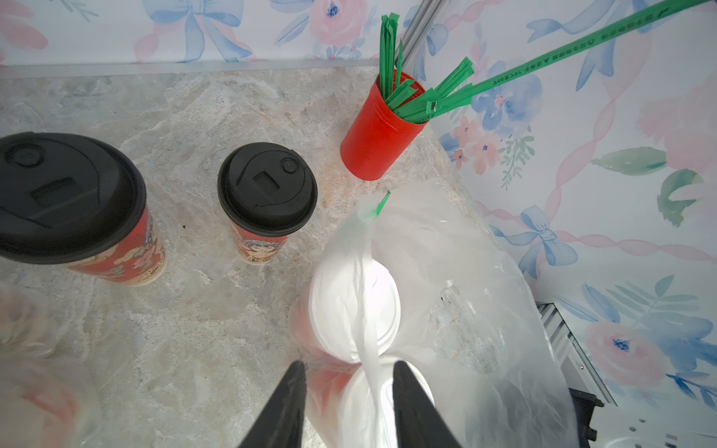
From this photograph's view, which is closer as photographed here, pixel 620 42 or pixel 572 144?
pixel 620 42

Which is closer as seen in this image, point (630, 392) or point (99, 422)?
point (99, 422)

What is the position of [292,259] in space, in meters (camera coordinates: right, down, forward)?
(-0.094, 0.045, 0.387)

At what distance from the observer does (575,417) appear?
0.367 m

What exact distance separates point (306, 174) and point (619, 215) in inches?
23.23

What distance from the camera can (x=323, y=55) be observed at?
1.932 ft

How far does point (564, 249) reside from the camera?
555mm

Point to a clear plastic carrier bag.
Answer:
(466, 271)

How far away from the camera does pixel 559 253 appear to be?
568 millimetres

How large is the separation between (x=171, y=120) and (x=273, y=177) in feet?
0.938

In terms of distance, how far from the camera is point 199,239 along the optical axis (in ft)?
1.132

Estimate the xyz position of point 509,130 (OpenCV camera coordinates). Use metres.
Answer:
(0.356, -0.209, 0.570)

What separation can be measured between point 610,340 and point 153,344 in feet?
2.746

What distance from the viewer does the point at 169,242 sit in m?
0.329

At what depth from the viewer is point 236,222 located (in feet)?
0.700

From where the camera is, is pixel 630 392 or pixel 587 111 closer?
pixel 587 111

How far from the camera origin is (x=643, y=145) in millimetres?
417

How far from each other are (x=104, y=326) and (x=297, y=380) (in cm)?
32.9
